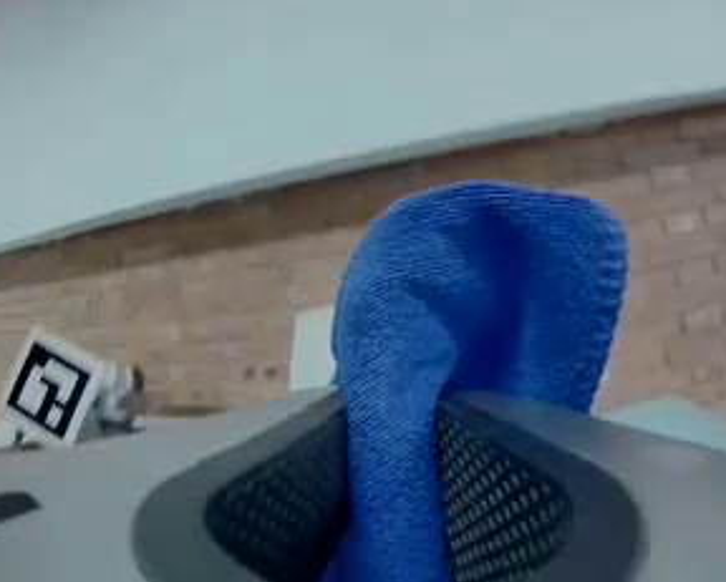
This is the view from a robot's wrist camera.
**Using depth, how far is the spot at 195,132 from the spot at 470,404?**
1039 mm.

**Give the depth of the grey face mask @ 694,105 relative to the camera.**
Not in the image.

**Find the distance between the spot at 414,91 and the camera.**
769 mm.

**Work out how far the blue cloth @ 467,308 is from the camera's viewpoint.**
105 mm.

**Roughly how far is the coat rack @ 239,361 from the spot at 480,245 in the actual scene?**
Can't see any coat rack.

